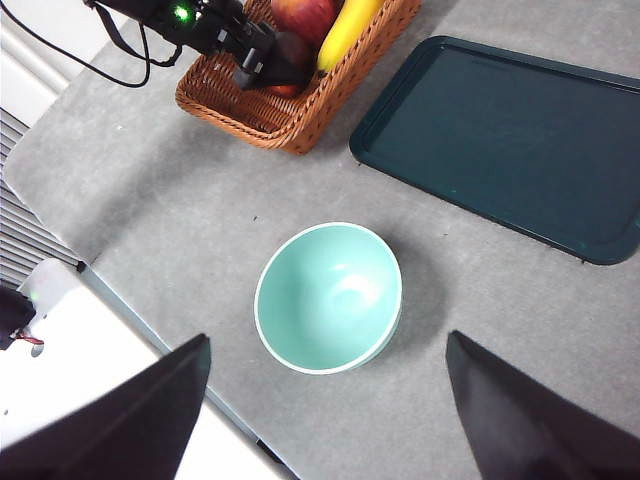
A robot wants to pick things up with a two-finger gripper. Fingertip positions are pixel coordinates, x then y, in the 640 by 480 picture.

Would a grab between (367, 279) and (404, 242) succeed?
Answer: Yes

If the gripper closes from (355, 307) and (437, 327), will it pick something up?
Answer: Yes

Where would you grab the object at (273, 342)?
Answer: [[257, 279], [318, 298]]

